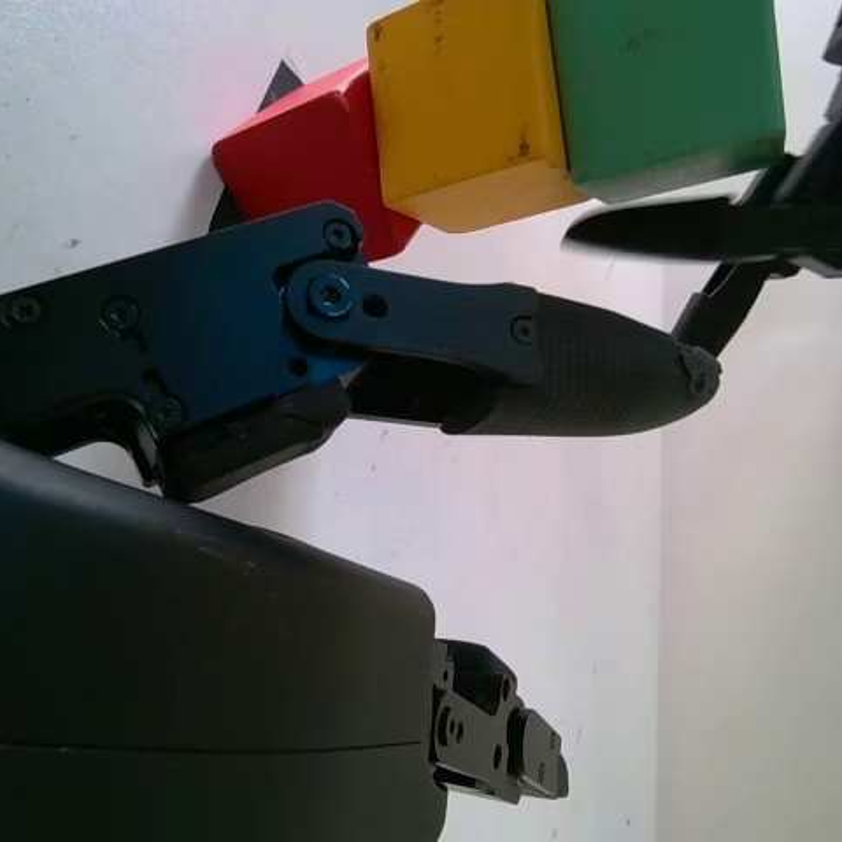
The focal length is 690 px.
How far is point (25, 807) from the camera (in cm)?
5.3
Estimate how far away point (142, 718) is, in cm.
6.1
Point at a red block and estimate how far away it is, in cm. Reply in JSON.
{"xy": [306, 149], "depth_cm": 18.4}
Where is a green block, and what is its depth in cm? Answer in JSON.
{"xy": [669, 83], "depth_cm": 15.8}
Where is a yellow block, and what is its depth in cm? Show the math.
Location: (462, 69)
Opposite edges: (377, 130), (557, 92)
Apparent span = √((557 − 377)² + (130 − 92)²) = 184 px
Actual span ≈ 4.6 cm
Distance = focal length × actual span ÷ apparent span = 690 × 4.6 ÷ 184 = 17.2 cm
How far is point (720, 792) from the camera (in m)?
0.575
